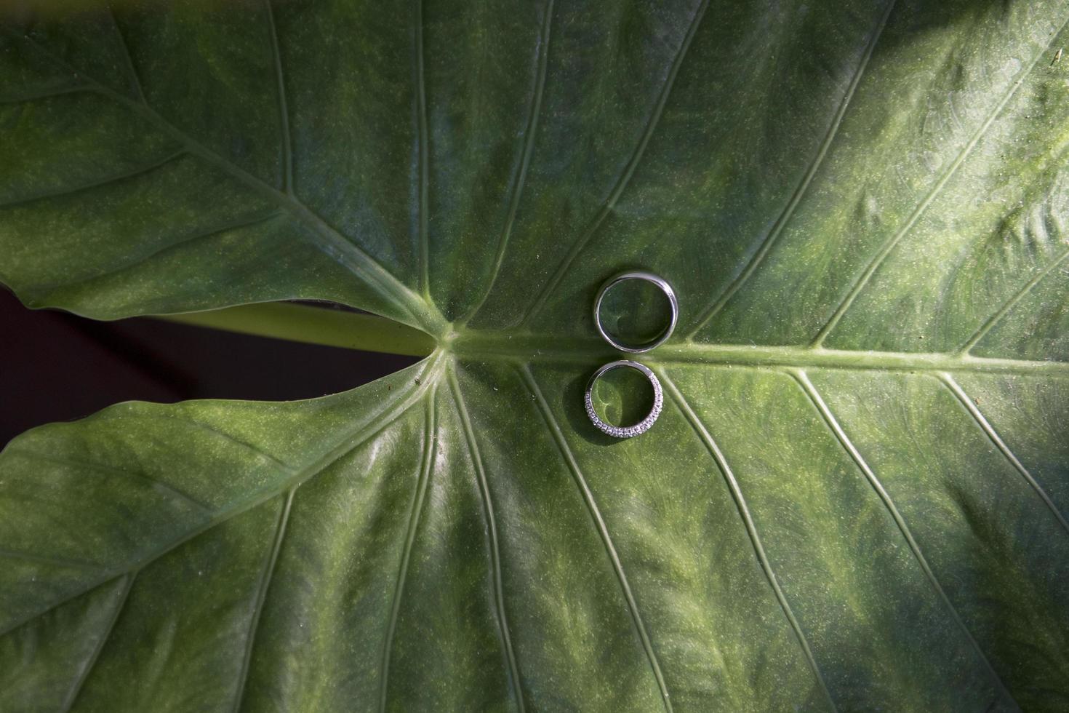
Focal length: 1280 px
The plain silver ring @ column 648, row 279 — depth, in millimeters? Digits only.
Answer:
315
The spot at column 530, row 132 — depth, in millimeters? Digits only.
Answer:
305
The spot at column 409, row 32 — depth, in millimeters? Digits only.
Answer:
294
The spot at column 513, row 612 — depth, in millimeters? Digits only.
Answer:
322
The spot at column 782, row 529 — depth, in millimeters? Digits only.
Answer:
321
